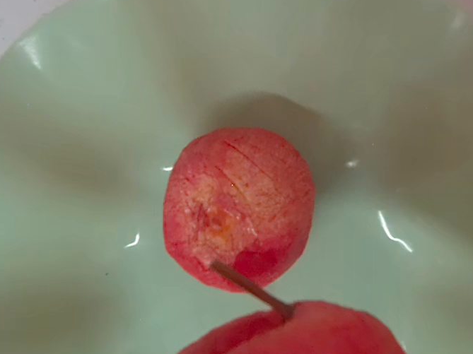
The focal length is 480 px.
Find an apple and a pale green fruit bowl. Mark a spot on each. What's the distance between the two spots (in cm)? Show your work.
Apple: pixel (239, 203), depth ≈ 15.2 cm
Pale green fruit bowl: pixel (470, 238), depth ≈ 16.8 cm
Gap across the image ≈ 8.2 cm
Depth gap = 16.8 - 15.2 = 1.6 cm
Distance = √(gap across the image² + depth gap²) = √(8.2² + 1.6²) = 8.4 cm
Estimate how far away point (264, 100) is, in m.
0.186
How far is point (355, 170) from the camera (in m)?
0.190
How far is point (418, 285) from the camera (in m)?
0.185
